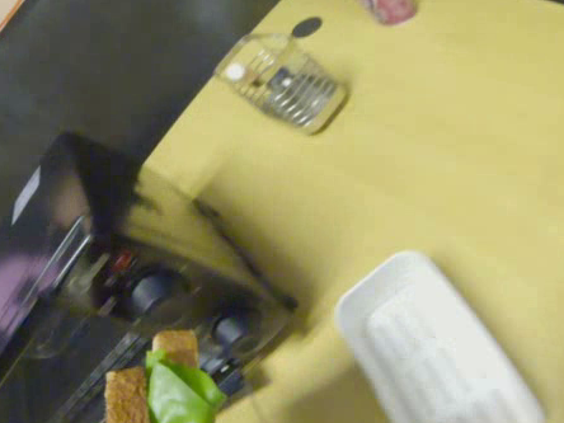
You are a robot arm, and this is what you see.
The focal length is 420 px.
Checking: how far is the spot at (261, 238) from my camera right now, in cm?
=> 40.5
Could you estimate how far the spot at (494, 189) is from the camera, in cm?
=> 29.7
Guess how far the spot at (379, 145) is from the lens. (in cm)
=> 38.3
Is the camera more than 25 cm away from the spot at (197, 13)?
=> yes
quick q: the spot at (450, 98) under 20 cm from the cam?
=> no
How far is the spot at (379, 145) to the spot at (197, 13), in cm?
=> 44.9
